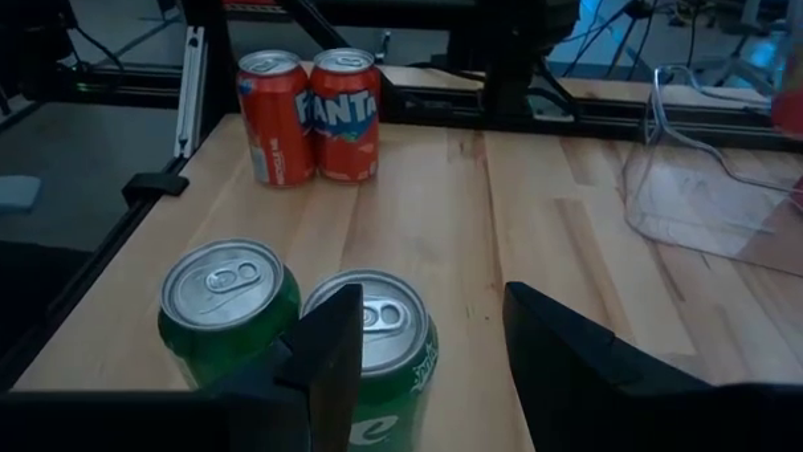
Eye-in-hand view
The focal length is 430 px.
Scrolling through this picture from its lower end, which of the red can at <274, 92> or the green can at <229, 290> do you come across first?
the green can
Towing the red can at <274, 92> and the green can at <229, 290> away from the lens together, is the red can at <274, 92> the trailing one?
no
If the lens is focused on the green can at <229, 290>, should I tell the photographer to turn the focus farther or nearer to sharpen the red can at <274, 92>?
farther
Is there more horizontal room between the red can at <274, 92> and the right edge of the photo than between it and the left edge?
yes
